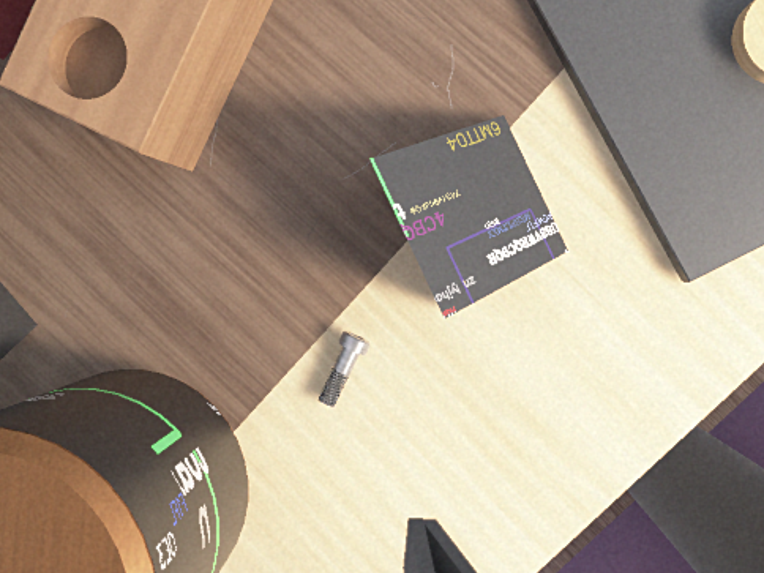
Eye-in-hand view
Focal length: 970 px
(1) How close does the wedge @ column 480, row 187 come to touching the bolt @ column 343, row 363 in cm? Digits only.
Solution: 2.4
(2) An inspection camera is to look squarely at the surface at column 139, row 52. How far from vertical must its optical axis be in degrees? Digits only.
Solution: 0
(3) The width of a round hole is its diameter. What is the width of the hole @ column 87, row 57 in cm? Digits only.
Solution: 2.1
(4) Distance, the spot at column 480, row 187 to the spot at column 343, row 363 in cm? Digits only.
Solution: 6.7
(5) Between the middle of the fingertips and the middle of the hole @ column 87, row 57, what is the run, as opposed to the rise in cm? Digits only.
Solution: 9.7
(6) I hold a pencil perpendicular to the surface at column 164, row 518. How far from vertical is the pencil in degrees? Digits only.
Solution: 90
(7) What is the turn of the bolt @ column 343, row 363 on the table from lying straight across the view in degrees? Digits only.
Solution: 65
